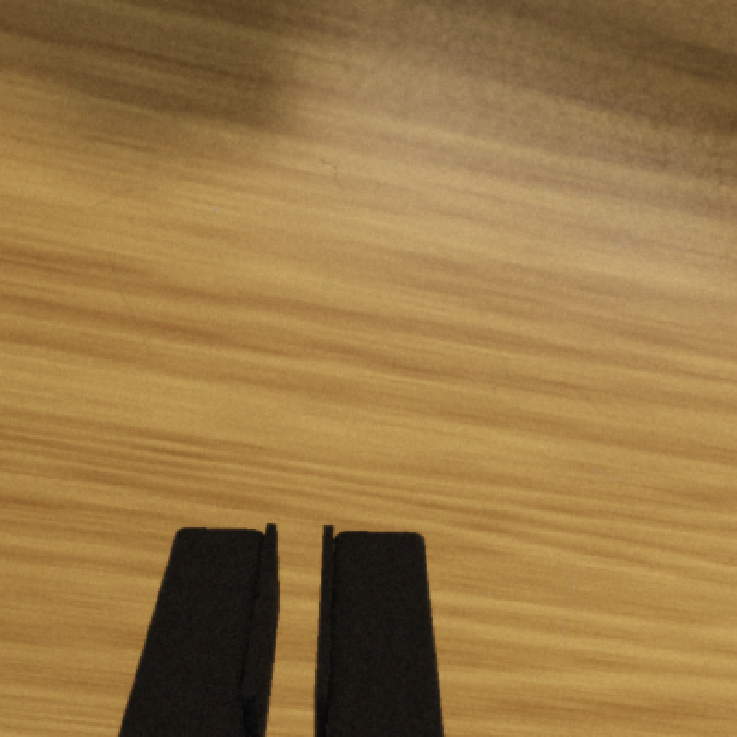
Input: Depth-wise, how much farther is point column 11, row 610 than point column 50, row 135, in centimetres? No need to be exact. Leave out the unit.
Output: 11
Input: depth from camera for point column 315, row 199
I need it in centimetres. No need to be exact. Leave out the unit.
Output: 26
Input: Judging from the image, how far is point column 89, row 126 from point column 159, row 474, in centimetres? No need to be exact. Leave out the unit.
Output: 14
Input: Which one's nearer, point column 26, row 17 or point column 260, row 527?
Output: point column 26, row 17
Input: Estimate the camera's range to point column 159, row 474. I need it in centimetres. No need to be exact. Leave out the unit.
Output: 32
